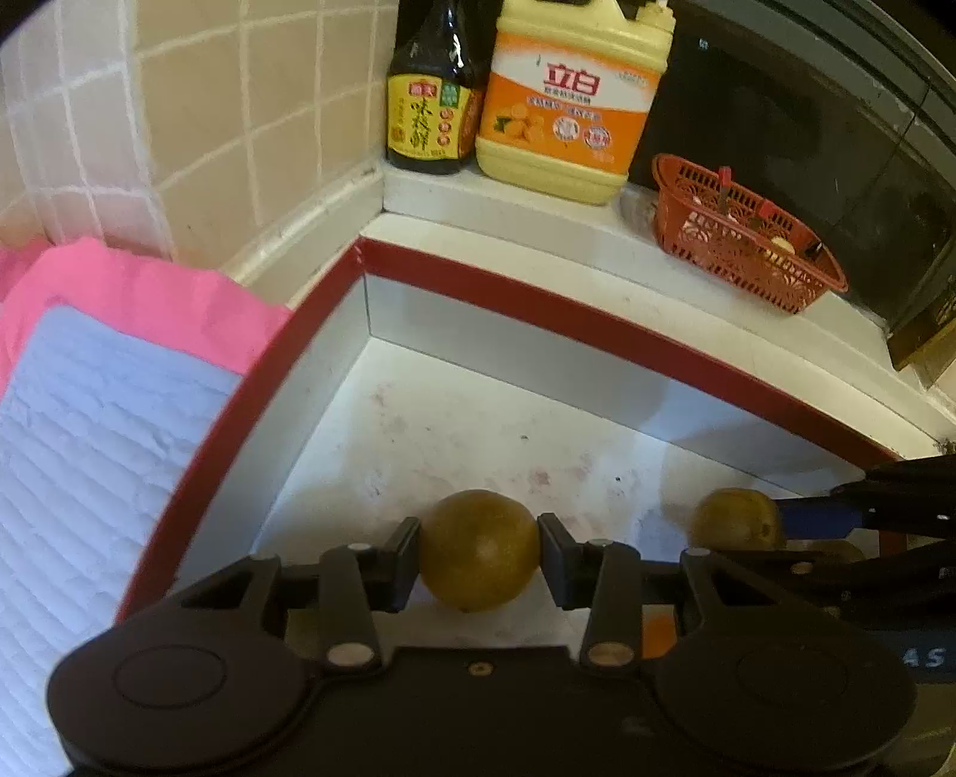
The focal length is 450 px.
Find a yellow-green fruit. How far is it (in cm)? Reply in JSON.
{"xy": [479, 554], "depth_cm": 13.0}
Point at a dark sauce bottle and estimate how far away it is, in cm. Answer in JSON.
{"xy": [436, 76], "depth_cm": 29.0}
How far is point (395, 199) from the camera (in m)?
0.389
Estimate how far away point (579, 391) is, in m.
0.217
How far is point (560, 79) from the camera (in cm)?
28.3
